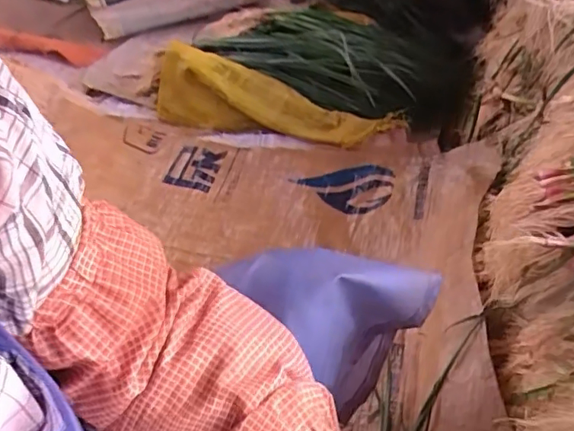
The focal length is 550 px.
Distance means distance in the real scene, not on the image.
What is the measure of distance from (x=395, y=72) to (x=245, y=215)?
0.48 metres

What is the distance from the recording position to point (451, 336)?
724mm

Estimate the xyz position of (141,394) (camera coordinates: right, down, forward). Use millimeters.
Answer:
(-87, 108, 329)

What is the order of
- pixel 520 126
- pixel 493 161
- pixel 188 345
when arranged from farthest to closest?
pixel 493 161 > pixel 520 126 > pixel 188 345

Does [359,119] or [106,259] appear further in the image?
[359,119]

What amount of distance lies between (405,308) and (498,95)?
62.8 cm

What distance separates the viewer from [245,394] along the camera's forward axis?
329 mm

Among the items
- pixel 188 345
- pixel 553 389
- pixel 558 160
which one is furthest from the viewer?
pixel 558 160

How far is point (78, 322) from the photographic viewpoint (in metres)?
0.30

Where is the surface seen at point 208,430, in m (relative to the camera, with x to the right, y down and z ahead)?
(-0.047, 0.129, 0.328)

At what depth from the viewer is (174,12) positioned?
1.61 meters

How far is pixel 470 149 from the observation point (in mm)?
987

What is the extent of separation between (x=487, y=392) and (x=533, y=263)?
0.16 metres

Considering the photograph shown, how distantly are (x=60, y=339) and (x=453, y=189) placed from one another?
0.76 meters

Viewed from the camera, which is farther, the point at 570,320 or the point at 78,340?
the point at 570,320

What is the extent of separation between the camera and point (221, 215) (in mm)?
1048

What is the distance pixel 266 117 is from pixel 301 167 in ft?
0.51

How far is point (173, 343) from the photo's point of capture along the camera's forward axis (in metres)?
0.34

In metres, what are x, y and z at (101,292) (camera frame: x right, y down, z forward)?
(-0.101, 0.042, 0.299)

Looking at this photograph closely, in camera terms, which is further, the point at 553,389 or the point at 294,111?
the point at 294,111

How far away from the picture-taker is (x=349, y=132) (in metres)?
1.13

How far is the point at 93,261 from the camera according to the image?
0.30 metres

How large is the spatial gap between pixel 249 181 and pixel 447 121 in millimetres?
498
